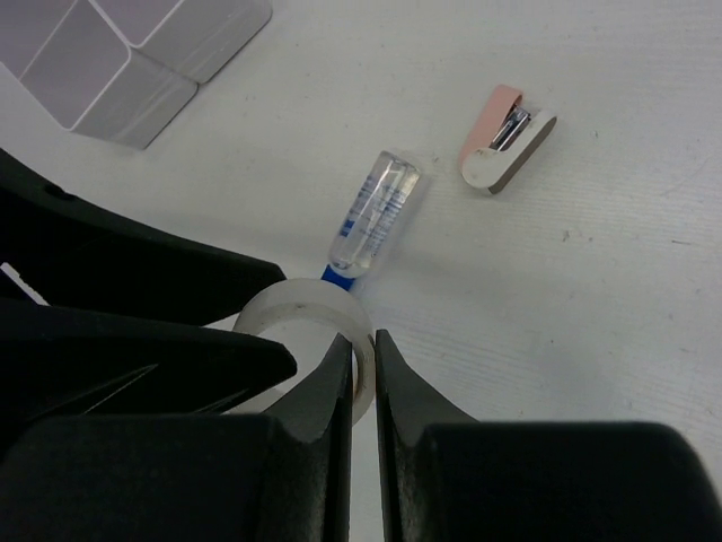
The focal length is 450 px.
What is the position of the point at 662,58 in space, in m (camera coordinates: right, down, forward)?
(0.174, -0.131, 0.261)

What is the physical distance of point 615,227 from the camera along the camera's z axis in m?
0.271

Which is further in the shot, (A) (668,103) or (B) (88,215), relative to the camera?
(A) (668,103)

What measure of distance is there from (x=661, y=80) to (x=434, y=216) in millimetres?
157

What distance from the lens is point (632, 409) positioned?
268mm

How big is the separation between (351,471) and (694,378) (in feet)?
0.782

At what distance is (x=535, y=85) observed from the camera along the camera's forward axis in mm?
288

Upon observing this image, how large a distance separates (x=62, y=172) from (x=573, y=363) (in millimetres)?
521

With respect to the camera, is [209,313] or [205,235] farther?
[205,235]

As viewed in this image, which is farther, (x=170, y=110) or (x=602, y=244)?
(x=170, y=110)

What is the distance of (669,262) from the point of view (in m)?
0.260

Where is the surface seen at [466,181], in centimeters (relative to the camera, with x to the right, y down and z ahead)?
(6.1, -6.1, 28.0)

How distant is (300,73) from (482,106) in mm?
151

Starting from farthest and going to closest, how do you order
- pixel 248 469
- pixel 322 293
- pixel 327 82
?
pixel 327 82
pixel 322 293
pixel 248 469

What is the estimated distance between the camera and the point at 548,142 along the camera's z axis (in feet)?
0.936

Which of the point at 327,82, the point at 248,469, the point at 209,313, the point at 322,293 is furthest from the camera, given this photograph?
the point at 327,82

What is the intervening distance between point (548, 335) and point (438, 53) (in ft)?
0.686

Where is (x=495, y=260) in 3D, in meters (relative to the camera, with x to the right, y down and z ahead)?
(0.085, -0.012, 0.299)

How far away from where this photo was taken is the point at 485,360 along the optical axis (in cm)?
30.2

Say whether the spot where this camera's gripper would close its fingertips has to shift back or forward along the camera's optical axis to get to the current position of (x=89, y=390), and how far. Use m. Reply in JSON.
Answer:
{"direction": "back", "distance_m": 0.039}

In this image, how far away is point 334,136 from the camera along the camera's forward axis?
344mm

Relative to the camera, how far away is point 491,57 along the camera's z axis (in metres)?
0.298

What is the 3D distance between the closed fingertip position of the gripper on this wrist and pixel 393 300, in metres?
0.178

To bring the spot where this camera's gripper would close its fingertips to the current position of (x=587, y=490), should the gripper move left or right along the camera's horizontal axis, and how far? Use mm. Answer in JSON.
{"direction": "right", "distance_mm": 17}

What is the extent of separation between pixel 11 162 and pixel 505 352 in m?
0.273

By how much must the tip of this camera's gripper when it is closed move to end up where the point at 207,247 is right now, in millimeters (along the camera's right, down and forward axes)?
(-57, -29, 10)

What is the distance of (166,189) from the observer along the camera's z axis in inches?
16.19
